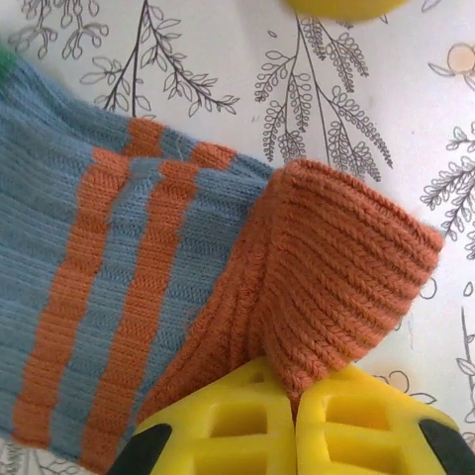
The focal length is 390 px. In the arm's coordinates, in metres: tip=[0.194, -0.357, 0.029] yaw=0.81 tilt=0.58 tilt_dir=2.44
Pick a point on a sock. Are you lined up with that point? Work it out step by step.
Sock: at (1, 74)
Spot straight below the gripper: (296, 367)
Gap right in the picture ≈ -0.079 m
Gap up in the picture ≈ 0.080 m
Picture right, in the arm's axes = (cos(yaw), sin(yaw)) = (cos(0.81), sin(0.81)) = (0.689, 0.724)
Picture up, in the arm's axes = (-sin(yaw), cos(yaw)) = (-0.724, 0.689)
Move = gap right × picture right + gap up × picture up = -0.079 × (0.689, 0.724) + 0.080 × (-0.724, 0.689) = (-0.112, -0.002) m
Goal = tip + move = (0.194, -0.357) + (-0.112, -0.002) = (0.082, -0.359) m
Distance to move = √((-0.112)² + (-0.002)²) = 0.112 m
Lined up (within 0.02 m)? 0.112 ≥ 0.02, so no
